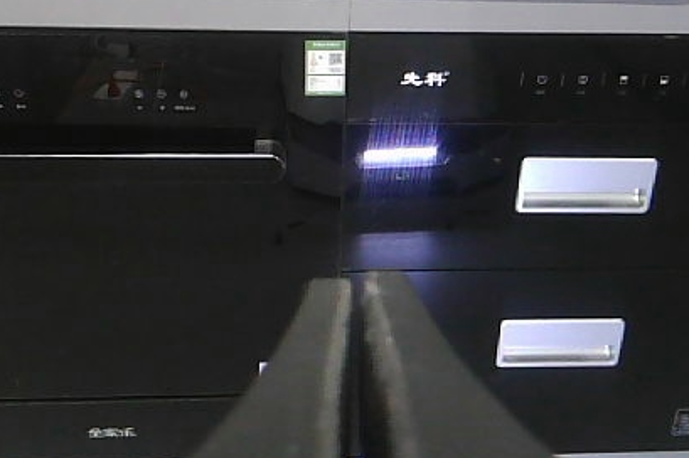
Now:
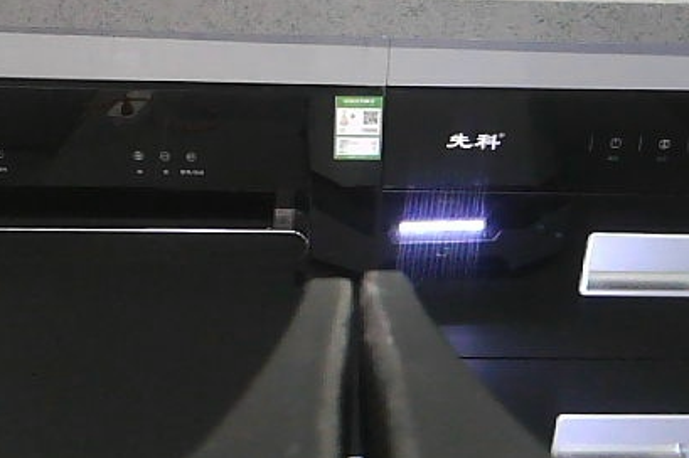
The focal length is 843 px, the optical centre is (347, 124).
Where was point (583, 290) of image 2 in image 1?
[519, 208]
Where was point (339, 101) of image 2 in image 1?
[309, 45]
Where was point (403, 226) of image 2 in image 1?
[367, 153]
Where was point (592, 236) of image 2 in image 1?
[525, 161]
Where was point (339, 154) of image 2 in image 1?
[310, 90]
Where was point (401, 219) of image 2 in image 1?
[365, 148]
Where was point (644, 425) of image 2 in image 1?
[576, 329]
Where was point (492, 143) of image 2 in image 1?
[439, 81]
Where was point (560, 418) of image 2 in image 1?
[503, 323]
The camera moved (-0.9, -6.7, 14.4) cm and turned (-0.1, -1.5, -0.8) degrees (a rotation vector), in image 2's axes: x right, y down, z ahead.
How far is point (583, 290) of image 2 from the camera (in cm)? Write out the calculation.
Same point in image 1: (519, 208)
Lens distortion: small
Without the rotation = (519, 208) rotated by (0.1, 1.5, 0.8) degrees = (541, 210)
Parallax in y = 210 - 290 = -80 px
Pixels from centre = 210 - 124 = 86 px
Depth = (focal length * move down - pixels from centre * move ahead) / parallax = (843 * (-6.7) - 86 * 14.4) / (-80) = (-5648.1 - 1238.4) / (-80) = -6886.5 / (-80) = 86.1 cm
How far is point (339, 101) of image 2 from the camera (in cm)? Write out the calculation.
Same point in image 1: (309, 45)
Lens distortion: small
Without the rotation = (309, 45) rotated by (0.1, 1.5, 0.8) degrees = (332, 43)
Parallax in y = 43 - 101 = -58 px
Pixels from centre = 43 - 124 = -81 px
Depth = (focal length * move down - pixels from centre * move ahead) / parallax = (843 * (-6.7) - (-81) * 14.4) / (-58) = (-5648.1 - (-1166.4)) / (-58) = -4481.7 / (-58) = 77.3 cm
